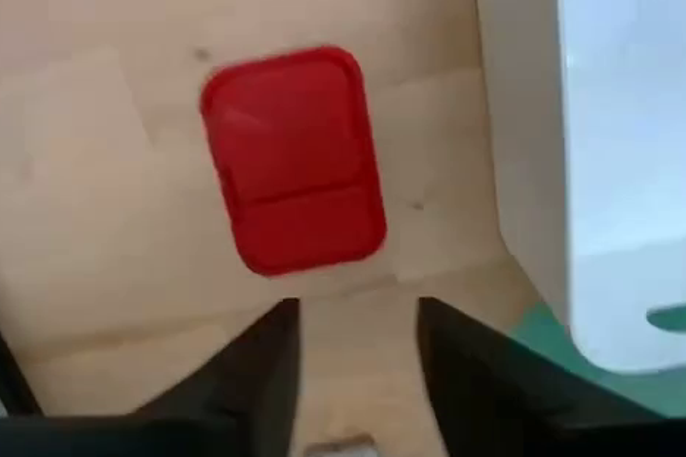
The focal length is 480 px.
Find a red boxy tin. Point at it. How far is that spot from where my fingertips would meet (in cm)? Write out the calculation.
Where the fingertips would meet: pixel (354, 325), depth ≈ 11.0 cm
Red boxy tin: pixel (293, 155), depth ≈ 14.2 cm
Ahead = object depth − fingertip depth = 14.2 − 11.0 = 3.2 cm
Right of the fingertips ≈ -1.5 cm
Down from the fingertips ≈ -4.5 cm
Total distance = √(ahead² + right² + down²) = √(3.2² + (-1.5)² + (-4.5)²) = 5.7 cm
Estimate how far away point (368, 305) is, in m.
0.25
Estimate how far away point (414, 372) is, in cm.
26.1
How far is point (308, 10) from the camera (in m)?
0.20
